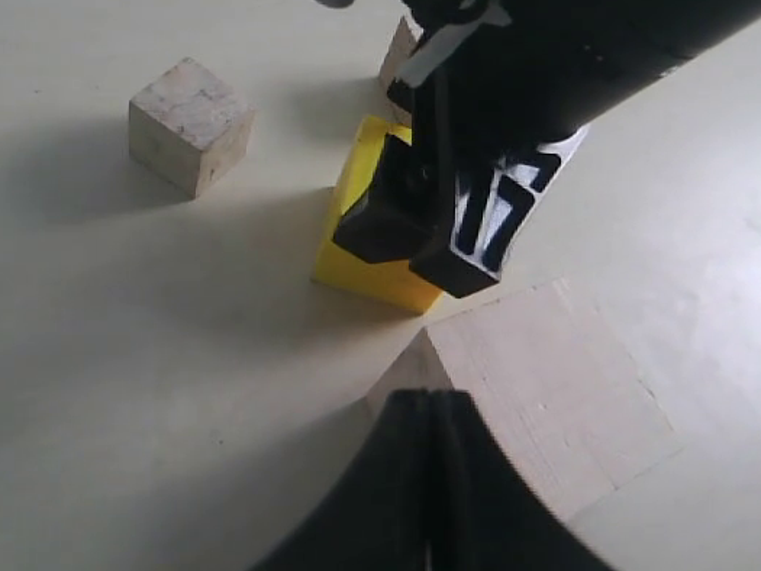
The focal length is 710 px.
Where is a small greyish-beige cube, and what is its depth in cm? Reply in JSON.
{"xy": [192, 122], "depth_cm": 31.7}
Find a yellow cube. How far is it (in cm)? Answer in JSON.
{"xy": [392, 284], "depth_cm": 33.4}
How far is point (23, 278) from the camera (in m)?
0.297
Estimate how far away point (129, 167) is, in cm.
33.9
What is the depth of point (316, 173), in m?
0.376
